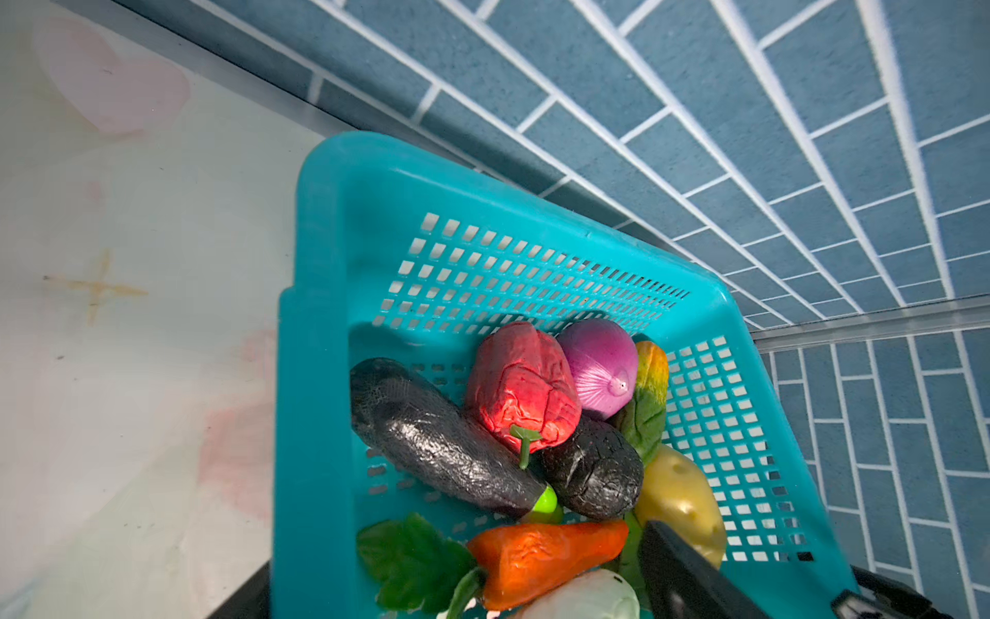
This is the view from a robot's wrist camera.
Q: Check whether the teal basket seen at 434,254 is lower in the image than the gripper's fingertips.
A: No.
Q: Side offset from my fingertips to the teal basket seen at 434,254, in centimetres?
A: 2.1 cm to the left, more or less.
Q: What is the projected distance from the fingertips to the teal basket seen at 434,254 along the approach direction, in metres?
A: Looks like 0.108 m.
